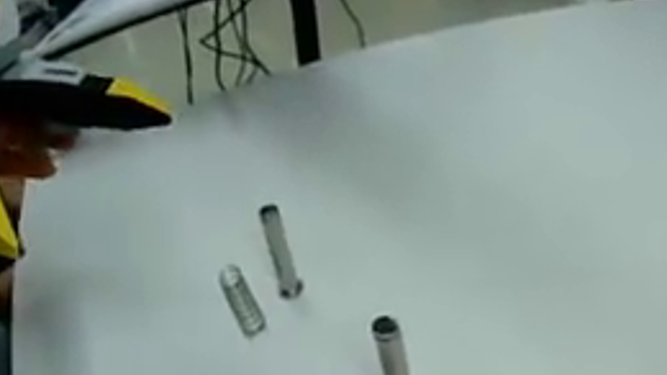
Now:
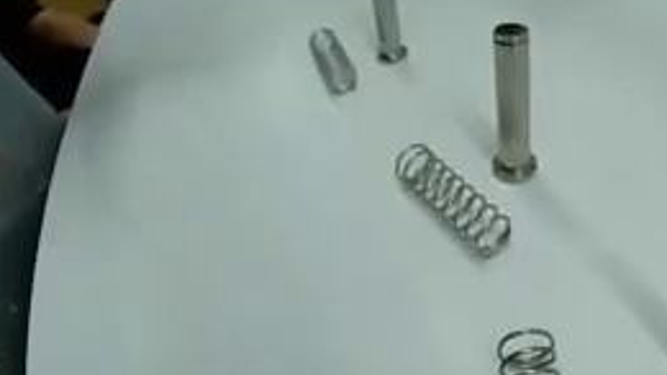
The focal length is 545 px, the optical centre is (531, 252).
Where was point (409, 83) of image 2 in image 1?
[307, 317]
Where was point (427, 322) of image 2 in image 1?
out of view
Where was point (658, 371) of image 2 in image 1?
out of view
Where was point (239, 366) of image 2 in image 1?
out of view
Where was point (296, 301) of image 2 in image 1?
out of view
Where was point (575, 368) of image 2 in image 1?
out of view
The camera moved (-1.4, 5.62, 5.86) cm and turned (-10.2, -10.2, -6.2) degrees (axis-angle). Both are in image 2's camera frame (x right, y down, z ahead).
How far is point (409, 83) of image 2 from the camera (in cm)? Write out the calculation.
In image 1: (307, 317)
Lens distortion: too large to triangulate
Estimated depth ≈ 24.9 cm
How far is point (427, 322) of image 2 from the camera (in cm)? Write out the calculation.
In image 1: out of view, so can't triangulate
Estimated depth ≈ 15.8 cm
